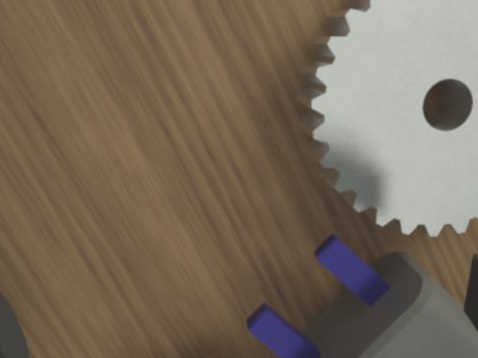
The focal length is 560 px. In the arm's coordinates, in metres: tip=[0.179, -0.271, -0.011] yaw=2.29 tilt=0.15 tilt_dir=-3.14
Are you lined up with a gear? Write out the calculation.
Gear: pixel (471, 120)
Spot straight below the gripper: (217, 213)
Offset right in the picture ≈ 0.053 m
Offset up in the picture ≈ 0.024 m
Picture right, in the arm's axes = (cos(yaw), sin(yaw)) = (cos(2.29), sin(2.29)) = (-0.659, 0.752)
Picture up, in the arm's axes = (-sin(yaw), cos(yaw)) = (-0.752, -0.659)
Move = offset right × picture right + offset up × picture up = 0.053 × (-0.659, 0.752) + 0.024 × (-0.752, -0.659) = (-0.053, 0.024) m
Goal = tip + move = (0.179, -0.271) + (-0.053, 0.024) = (0.126, -0.247) m
Length of the move = √((-0.053)² + 0.024²) = 0.058 m
Lined up (within 0.02 m)? 0.058 ≥ 0.02, so no
